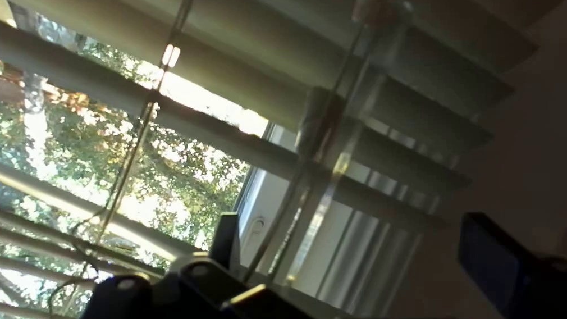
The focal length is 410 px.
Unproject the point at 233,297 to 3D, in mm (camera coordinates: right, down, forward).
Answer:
(-12, 32, 95)

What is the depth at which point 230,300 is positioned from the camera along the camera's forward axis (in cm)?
9.2

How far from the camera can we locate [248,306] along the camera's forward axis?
0.296ft

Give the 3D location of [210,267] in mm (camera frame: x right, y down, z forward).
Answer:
(-20, 30, 115)

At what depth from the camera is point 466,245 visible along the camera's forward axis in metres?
0.156

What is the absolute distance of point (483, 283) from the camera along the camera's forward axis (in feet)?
0.469

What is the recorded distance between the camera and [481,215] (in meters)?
0.152

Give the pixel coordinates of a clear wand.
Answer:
(314, 226)

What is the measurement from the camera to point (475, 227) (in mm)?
148

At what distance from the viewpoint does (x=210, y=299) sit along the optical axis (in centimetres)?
10.0

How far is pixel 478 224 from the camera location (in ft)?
0.478
